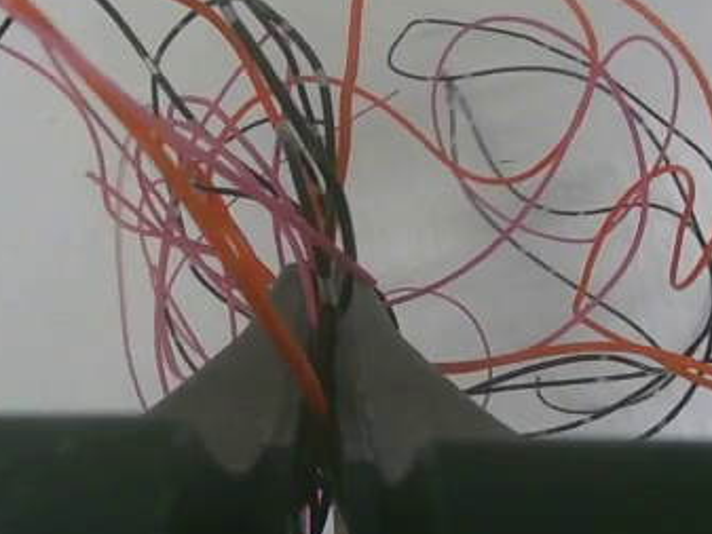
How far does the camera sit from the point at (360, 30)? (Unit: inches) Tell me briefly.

The point at (360, 30) sits 14.0 inches from the camera.

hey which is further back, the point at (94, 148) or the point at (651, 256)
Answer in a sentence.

Of the point at (94, 148) and the point at (651, 256), the one sitting further away is the point at (94, 148).

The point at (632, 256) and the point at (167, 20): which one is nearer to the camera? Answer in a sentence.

In the comparison between the point at (632, 256) and the point at (167, 20), the closer to the camera is the point at (632, 256).

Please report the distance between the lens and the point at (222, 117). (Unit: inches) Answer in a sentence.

The range from the camera to the point at (222, 117) is 14.6 inches.

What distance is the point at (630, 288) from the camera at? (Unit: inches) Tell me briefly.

The scene depth at the point at (630, 288) is 13.2 inches.

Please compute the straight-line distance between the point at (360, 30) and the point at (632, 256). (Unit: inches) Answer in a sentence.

The distance from the point at (360, 30) to the point at (632, 256) is 5.8 inches.

